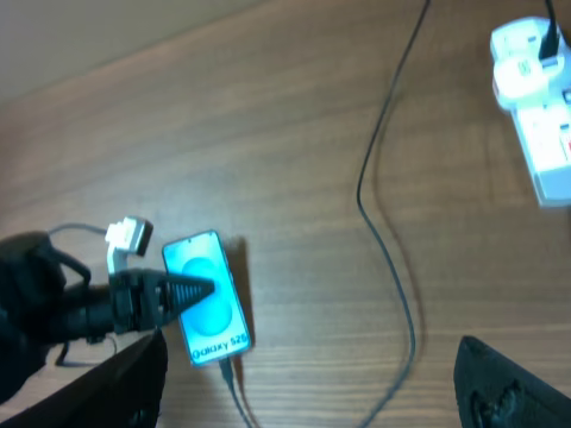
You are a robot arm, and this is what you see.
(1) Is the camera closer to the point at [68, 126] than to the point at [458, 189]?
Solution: no
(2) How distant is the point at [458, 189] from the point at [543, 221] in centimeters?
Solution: 8.6 cm
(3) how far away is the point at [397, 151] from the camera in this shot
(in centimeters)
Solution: 44.3 cm
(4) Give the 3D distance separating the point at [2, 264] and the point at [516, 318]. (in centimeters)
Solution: 48.0 cm
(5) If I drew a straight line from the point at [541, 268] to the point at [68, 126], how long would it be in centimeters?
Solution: 76.5 cm
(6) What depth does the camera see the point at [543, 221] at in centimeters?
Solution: 36.0 cm
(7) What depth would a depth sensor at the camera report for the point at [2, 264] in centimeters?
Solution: 36.8 cm
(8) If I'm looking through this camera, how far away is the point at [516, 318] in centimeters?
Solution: 34.8 cm
